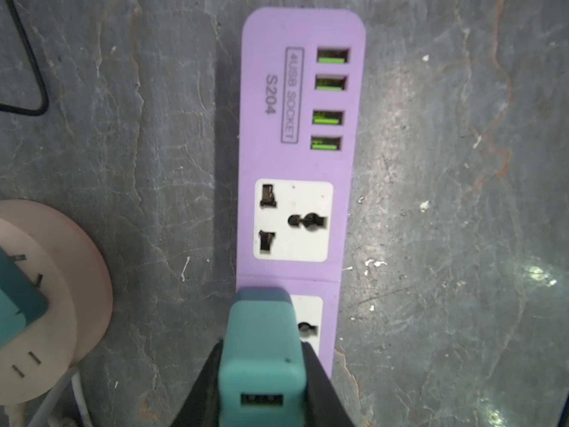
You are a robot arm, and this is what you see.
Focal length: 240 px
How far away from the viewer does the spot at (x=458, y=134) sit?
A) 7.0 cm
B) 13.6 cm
B
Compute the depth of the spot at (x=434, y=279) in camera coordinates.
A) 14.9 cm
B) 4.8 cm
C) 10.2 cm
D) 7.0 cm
A
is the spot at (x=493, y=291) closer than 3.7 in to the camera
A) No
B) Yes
A
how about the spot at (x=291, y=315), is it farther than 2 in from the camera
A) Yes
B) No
A
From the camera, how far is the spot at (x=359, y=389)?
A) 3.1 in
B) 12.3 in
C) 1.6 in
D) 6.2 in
D
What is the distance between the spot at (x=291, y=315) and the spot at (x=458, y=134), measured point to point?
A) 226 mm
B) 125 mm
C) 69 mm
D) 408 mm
B
